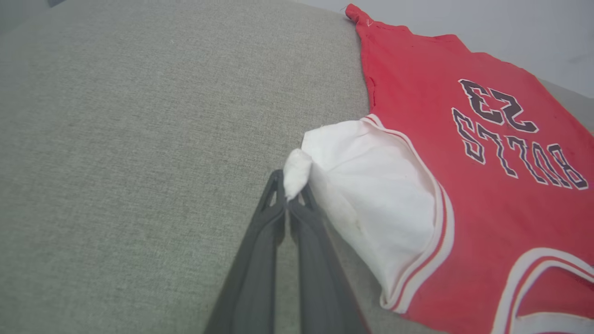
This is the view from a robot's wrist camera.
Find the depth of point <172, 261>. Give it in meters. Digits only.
0.132
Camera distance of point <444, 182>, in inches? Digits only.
7.1
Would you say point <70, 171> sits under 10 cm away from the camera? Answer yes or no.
no
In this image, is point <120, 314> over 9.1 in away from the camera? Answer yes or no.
no
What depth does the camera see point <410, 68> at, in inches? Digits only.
11.3
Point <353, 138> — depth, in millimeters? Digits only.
182
